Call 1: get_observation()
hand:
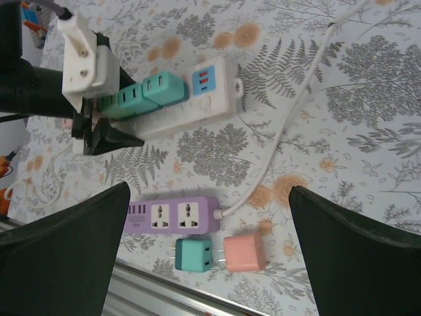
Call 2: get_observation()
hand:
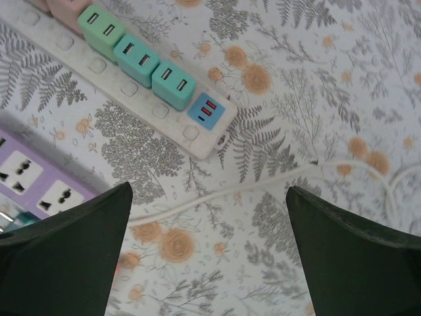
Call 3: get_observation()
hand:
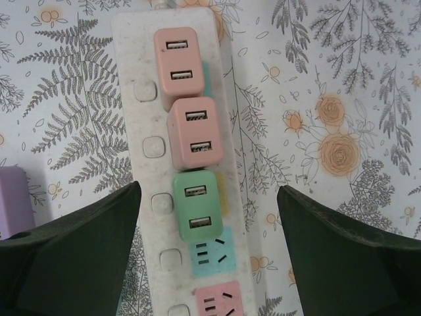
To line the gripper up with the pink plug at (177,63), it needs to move 0.7 inches to the left.
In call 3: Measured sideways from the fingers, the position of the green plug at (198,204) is 0.2 inches to the left.
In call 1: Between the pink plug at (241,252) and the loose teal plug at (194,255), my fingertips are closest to the pink plug.
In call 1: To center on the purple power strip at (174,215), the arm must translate left.
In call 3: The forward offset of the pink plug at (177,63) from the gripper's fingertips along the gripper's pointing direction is 2.1 inches.
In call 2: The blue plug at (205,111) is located 6.6 inches from the end effector's fingertips.
